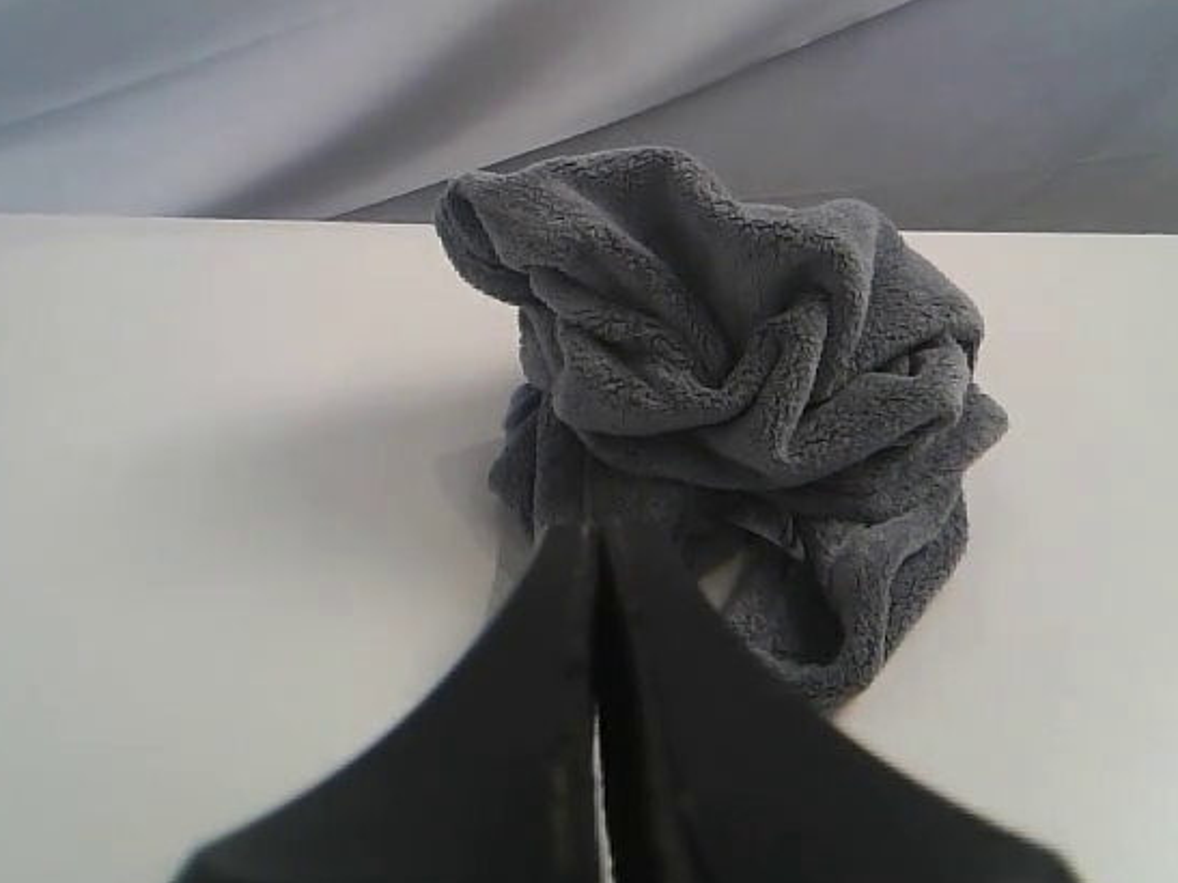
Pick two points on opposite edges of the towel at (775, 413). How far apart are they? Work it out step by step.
Actual span ≈ 25.3 cm
Edge pixels: (439, 205), (966, 532)
Span in the image = √((966 - 439)² + (532 - 205)²) = 620 px
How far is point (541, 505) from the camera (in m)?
0.411
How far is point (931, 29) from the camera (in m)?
1.088
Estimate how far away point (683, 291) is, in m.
0.402
